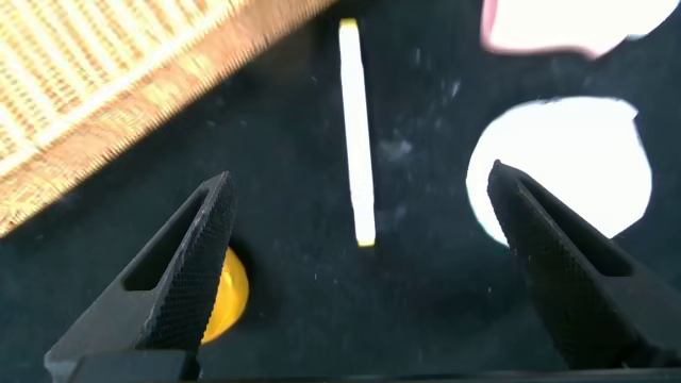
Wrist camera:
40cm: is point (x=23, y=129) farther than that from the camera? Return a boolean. false
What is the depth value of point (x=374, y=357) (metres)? 0.257m
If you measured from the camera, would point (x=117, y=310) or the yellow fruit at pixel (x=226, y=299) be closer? point (x=117, y=310)
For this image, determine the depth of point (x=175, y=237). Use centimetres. 9.0cm
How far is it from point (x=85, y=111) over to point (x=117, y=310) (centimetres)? 16.1cm
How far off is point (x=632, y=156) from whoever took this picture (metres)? 0.217m
